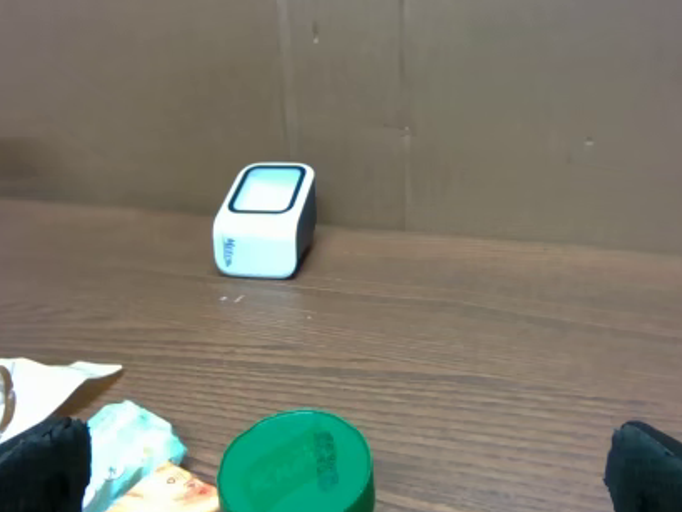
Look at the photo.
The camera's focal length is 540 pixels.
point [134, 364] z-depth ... 17.4 inches.
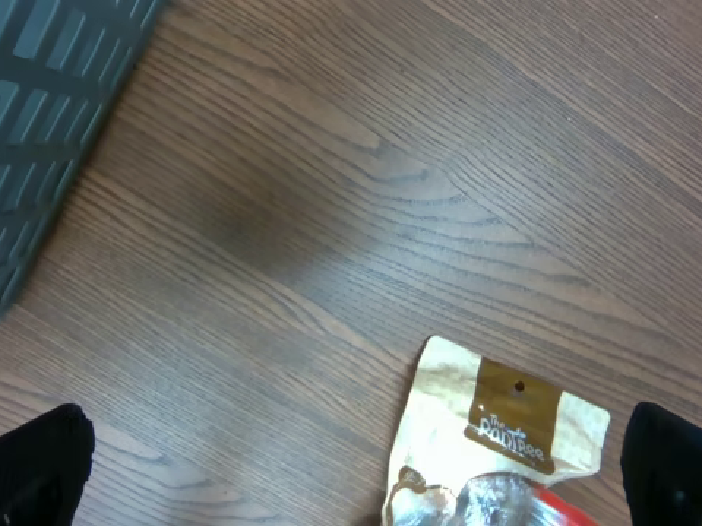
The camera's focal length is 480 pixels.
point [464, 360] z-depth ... 13.8 inches.
